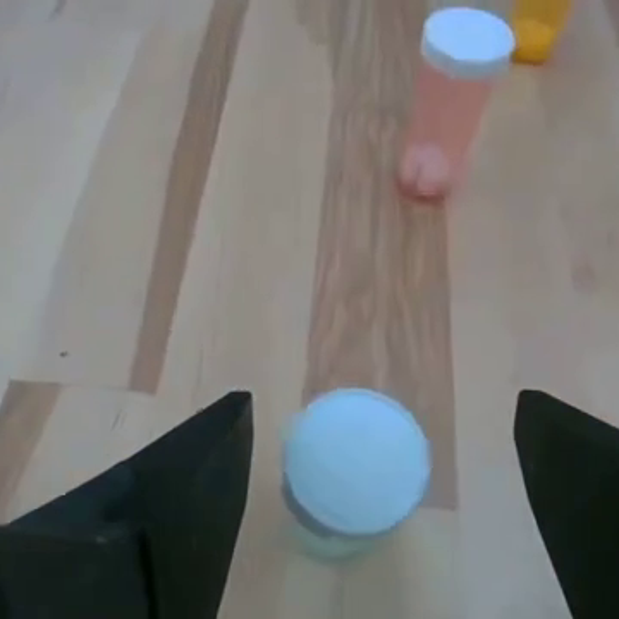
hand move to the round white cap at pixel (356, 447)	0.1 inches to the left, 0.0 inches down, 0.5 inches back.
